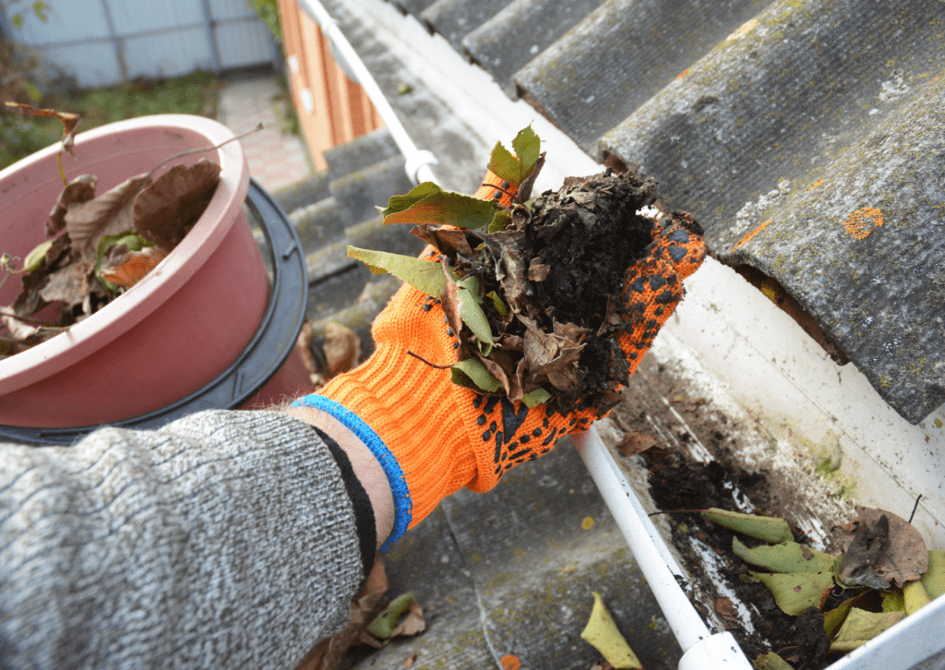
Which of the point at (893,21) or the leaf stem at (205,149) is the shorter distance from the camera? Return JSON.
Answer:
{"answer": "point at (893,21)"}
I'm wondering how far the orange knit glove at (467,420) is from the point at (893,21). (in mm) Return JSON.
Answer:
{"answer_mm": 314}
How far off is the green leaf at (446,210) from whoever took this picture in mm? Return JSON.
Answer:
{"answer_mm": 361}
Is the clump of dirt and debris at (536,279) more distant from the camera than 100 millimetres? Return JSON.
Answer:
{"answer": true}
